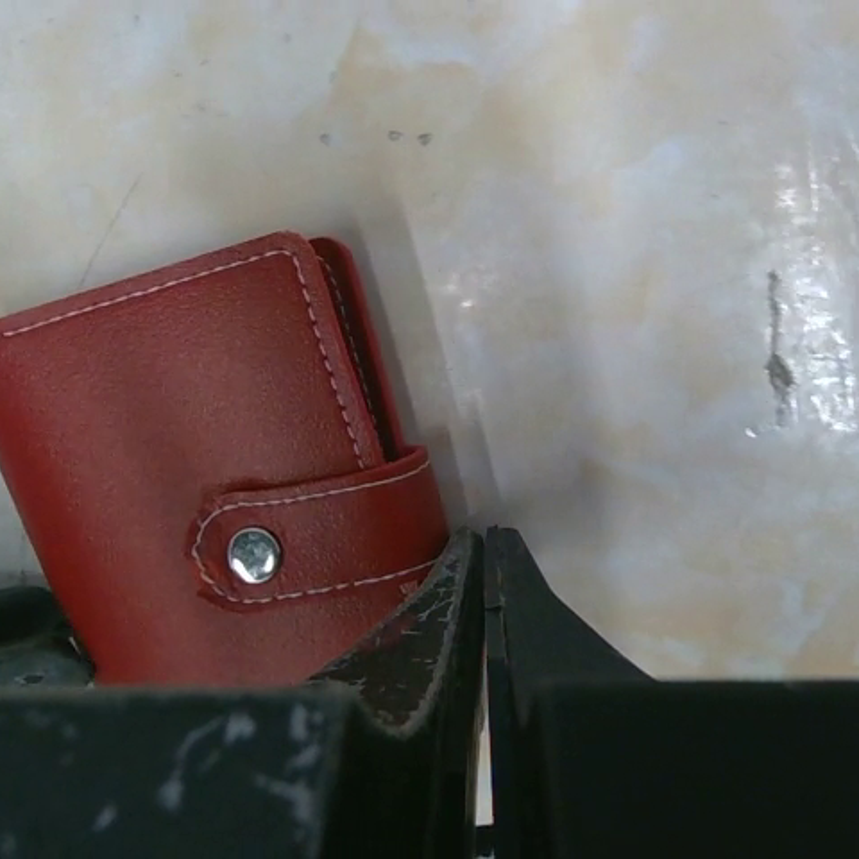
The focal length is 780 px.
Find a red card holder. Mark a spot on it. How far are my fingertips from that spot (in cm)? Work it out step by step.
Where the fingertips would meet: pixel (490, 541), depth ≈ 14.9 cm
Red card holder: pixel (222, 487), depth ≈ 13.4 cm
Forward = object depth - fingertip depth = 13.4 - 14.9 = -1.5 cm
Right of the fingertips ≈ -4.6 cm
Down from the fingertips ≈ -1.1 cm
Total distance = √(forward² + right² + down²) = √((-1.5)² + (-4.6)² + (-1.1)²) = 5.0 cm
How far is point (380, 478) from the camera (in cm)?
13.3
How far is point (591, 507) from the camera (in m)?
0.149
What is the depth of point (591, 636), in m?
0.092
